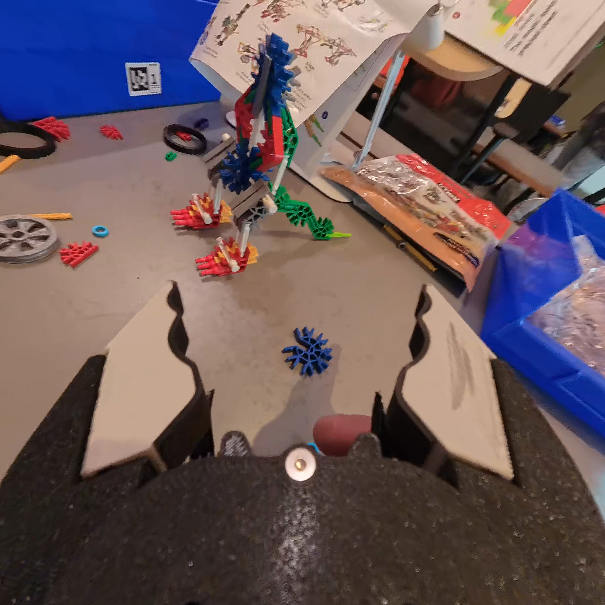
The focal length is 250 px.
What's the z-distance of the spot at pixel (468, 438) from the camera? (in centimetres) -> Close to 6 centimetres.
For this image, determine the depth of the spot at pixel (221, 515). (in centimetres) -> It's roughly 4 centimetres from the lens.
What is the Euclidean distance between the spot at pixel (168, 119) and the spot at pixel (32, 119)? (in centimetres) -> Straight line: 13 centimetres.
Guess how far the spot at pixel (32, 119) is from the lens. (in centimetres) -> Estimated at 23 centimetres.
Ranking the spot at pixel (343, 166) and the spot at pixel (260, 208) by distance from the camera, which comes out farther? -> The spot at pixel (343, 166) is further.
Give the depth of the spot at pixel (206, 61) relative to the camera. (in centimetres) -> Estimated at 23 centimetres.
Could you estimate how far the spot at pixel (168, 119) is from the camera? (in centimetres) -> Approximately 31 centimetres.
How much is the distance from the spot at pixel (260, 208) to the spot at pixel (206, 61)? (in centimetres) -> Best guess: 18 centimetres.
